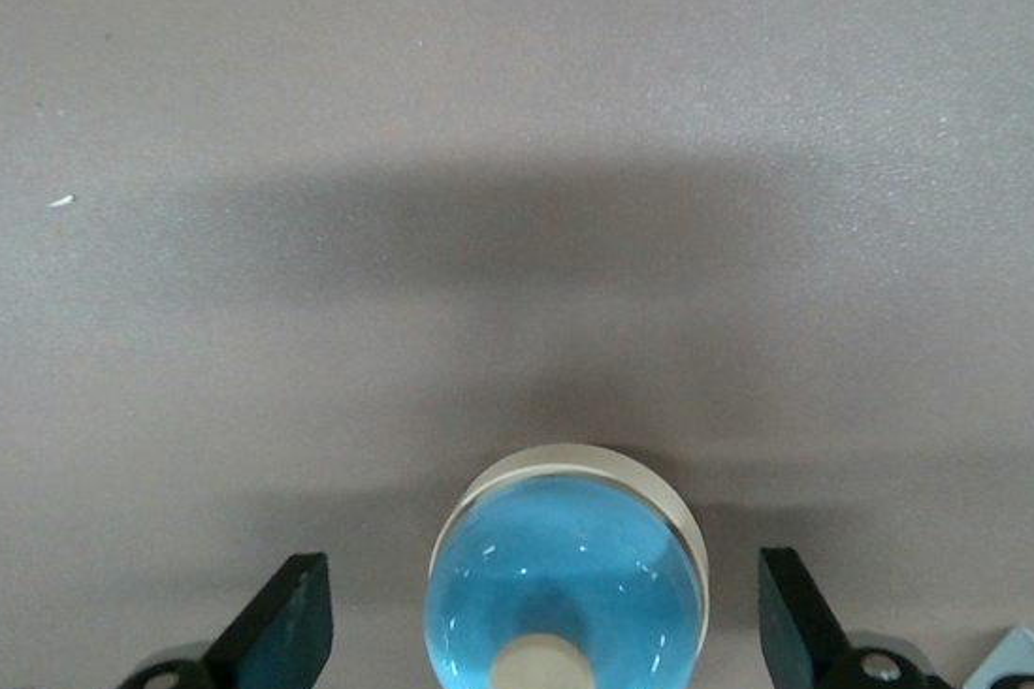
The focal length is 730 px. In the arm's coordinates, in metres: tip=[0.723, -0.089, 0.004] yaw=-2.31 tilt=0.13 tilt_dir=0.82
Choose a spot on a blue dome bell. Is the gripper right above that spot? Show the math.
Blue dome bell: pixel (565, 616)
Where the gripper would land: (543, 563)
Error right in the picture ≈ 0.010 m
Error up in the picture ≈ 0.007 m (measured parallel to the ground, though from here the point appears below the landing spot)
Picture right, in the arm's axes = (cos(yaw), sin(yaw)) = (cos(-2.31), sin(-2.31)) = (-0.674, -0.739)
Picture up, in the arm's axes = (-sin(yaw), cos(yaw)) = (0.739, -0.674)
Move = error right * picture right + error up * picture up = 0.010 * (-0.674, -0.739) + 0.007 * (0.739, -0.674) = (-0.002, -0.012) m
Target = tip + move = (0.723, -0.089) + (-0.002, -0.012) = (0.721, -0.101) m
Length of the move = sqrt((-0.002)^2 + (-0.012)^2) = 0.012 m
Lined up (within 0.02 m)? 0.012 < 0.02, so yes
